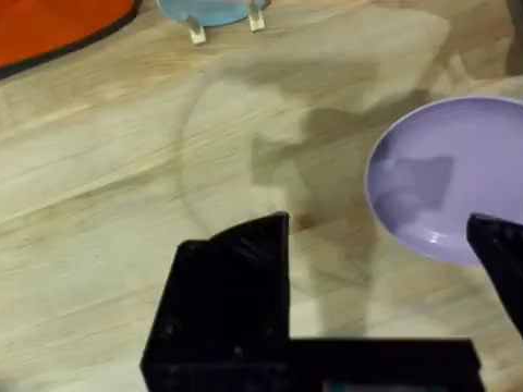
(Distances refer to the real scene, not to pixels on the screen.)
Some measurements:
Operator: What is the Euclidean distance between point (36,183) and point (4,363)? Roughly is fine. Don't use digits.
Robot: Twenty-five centimetres
Operator: I need the depth offset of point (4,363) relative to the plate at (468,175), please. Roughly is fine. Don't use digits.
Robot: Twenty centimetres
Operator: depth of point (520,91)
Roughly is fine. Don't use digits.
Robot: Forty-five centimetres
Operator: What depth does the camera see point (74,315) at? Roughly is fine. Don't use digits.
Robot: Fifty-three centimetres
Operator: How far away from the viewer does point (250,44) sit? Roughly is fine. Don't use digits.
Robot: Forty-seven centimetres
